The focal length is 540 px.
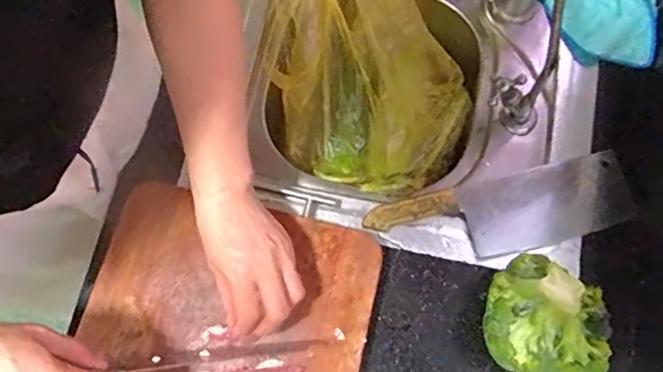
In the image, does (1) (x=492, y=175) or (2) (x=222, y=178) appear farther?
(1) (x=492, y=175)

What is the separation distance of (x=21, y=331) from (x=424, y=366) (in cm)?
35.0

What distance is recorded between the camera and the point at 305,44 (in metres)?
0.624

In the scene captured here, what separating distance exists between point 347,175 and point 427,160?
0.302 ft

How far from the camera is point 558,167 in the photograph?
583mm

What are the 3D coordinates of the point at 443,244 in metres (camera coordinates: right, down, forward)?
(0.117, 0.060, 0.561)

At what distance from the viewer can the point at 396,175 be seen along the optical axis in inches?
22.55

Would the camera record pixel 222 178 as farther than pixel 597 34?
No

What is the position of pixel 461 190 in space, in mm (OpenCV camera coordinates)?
(139, 5, 579)

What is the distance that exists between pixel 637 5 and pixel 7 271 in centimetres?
74.6

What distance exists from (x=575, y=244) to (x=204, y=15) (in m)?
0.424

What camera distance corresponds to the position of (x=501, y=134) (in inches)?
24.26

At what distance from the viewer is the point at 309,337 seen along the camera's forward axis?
1.672 feet

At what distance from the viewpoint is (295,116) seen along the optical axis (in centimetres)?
63.0

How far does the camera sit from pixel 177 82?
43.8cm

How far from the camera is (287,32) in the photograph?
2.080ft

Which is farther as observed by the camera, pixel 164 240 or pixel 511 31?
pixel 511 31

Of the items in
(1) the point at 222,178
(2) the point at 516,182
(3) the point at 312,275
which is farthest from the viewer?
(2) the point at 516,182

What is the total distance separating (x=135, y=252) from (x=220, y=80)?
0.702ft

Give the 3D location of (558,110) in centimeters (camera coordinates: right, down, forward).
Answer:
(25.5, -8.4, 60.6)

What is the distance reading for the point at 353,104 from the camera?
618mm

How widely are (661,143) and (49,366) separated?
1.885ft

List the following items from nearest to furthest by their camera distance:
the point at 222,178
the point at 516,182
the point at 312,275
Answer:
1. the point at 222,178
2. the point at 312,275
3. the point at 516,182
